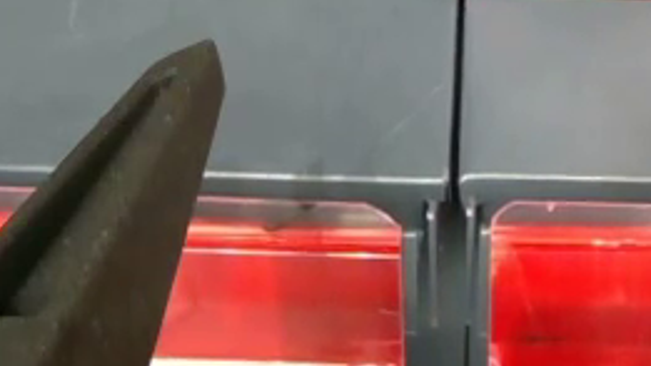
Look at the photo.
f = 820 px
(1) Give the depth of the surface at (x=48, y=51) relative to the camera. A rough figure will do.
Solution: The camera is 22 centimetres from the surface at (x=48, y=51).
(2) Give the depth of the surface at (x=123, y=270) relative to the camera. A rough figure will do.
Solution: The camera is 9 centimetres from the surface at (x=123, y=270).
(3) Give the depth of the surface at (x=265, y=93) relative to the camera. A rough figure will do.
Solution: The camera is 20 centimetres from the surface at (x=265, y=93).
